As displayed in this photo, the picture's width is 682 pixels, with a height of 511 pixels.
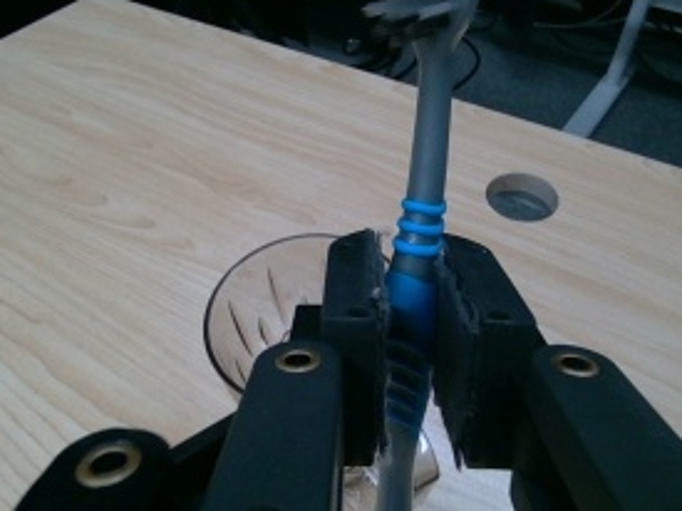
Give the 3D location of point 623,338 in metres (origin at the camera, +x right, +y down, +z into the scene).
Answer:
(0.158, 0.046, 0.294)

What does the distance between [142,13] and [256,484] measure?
64.5 cm

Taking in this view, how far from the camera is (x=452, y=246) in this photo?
0.100 m

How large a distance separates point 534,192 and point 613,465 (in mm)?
359

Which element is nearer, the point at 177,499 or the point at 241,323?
the point at 177,499

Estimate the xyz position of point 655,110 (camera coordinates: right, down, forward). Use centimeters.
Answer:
(90.0, -41.5, 150.1)

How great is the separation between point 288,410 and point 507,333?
0.106ft

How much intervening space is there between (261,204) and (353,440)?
1.036 ft

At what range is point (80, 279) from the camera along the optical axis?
1.149 feet

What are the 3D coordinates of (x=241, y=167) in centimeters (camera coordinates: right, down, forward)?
(-7.5, -6.7, 41.3)

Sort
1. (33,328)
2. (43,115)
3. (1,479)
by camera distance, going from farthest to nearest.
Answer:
1. (43,115)
2. (33,328)
3. (1,479)

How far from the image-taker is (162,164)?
421 millimetres

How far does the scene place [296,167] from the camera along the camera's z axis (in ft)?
1.337

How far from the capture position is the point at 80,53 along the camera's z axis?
54.5 cm

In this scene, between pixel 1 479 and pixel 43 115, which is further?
pixel 43 115

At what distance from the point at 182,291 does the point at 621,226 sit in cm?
28.6

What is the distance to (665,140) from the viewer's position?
141.5cm

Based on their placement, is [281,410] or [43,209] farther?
[43,209]

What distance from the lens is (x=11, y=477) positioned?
269mm

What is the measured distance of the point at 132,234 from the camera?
37.4 centimetres

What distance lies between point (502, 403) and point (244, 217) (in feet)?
1.038

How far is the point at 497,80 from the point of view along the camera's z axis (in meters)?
1.631

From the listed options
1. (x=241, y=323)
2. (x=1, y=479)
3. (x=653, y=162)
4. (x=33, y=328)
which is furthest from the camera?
(x=653, y=162)
